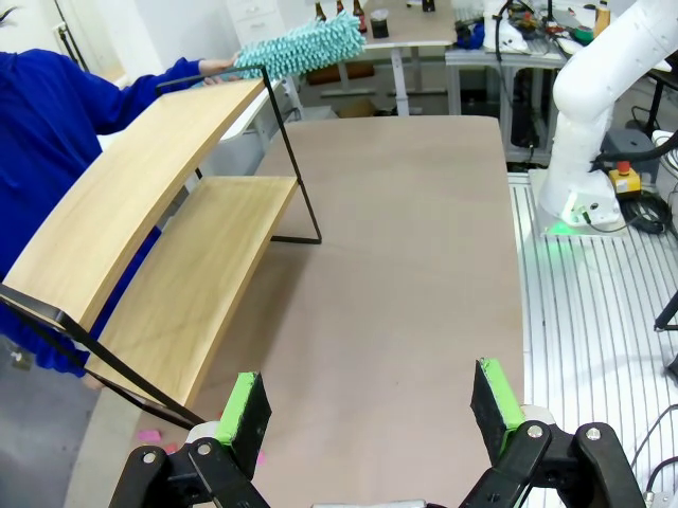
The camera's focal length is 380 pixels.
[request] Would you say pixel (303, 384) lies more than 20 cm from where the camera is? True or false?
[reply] true
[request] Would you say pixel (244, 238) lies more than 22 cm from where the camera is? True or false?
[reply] true
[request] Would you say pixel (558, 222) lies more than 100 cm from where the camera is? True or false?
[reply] false
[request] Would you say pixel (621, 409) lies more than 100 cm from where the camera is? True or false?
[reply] false
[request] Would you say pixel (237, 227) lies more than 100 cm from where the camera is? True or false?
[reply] false
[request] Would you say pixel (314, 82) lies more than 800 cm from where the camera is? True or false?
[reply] false
